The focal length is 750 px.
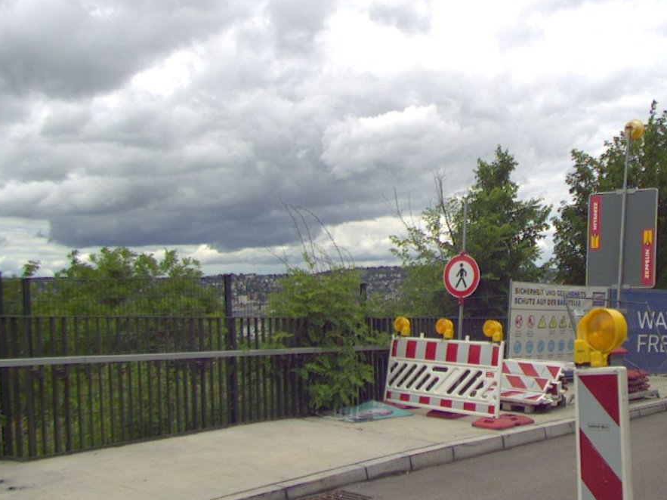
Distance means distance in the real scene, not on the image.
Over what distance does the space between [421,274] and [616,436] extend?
8406mm

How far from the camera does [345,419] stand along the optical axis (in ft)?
31.6

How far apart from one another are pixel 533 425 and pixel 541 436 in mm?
207

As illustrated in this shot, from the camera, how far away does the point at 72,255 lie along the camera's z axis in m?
28.5

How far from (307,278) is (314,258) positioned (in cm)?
48

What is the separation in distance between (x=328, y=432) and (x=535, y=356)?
6292mm

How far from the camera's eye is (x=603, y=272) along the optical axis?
12616mm

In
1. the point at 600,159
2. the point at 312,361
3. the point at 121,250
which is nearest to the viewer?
the point at 312,361

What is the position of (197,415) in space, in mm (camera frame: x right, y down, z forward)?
(-1951, 2331, 11035)

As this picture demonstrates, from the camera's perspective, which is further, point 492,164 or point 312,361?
point 492,164

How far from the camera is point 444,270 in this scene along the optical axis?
1079 cm

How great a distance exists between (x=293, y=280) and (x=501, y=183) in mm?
8594

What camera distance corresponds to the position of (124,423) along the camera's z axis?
28.2ft

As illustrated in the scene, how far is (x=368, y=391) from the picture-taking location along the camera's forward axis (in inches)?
497

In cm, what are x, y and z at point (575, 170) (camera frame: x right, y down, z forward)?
(791, -249, 2397)

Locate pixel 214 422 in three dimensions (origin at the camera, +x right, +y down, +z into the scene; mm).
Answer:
(-1455, 2082, 9416)

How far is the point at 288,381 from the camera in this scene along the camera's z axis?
33.9ft

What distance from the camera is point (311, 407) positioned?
33.3ft

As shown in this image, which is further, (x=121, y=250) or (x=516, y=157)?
(x=121, y=250)

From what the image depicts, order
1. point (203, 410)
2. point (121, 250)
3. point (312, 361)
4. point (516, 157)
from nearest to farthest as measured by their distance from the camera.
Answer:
point (312, 361) → point (203, 410) → point (516, 157) → point (121, 250)

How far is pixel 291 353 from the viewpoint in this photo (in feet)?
32.8

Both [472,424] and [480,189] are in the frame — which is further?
[480,189]

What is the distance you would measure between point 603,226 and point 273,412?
668 cm
